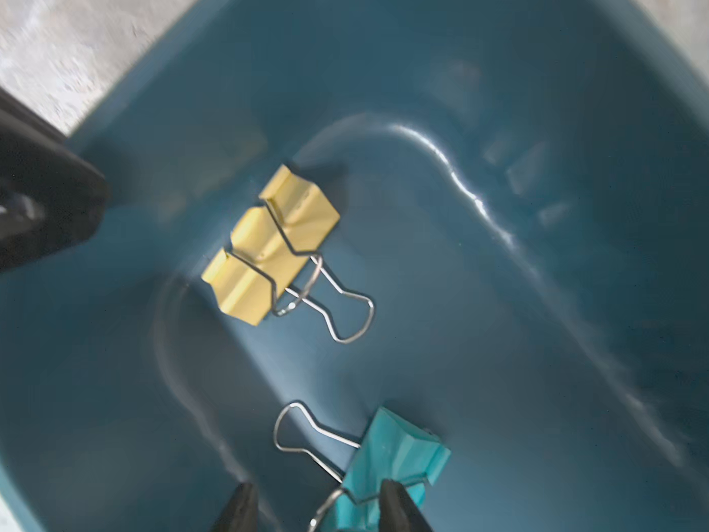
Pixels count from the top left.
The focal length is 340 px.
Question: In 3D, how far are the fingertips from the teal clip @ 399,453?
(a) 3.9 cm
(b) 2.3 cm
Answer: a

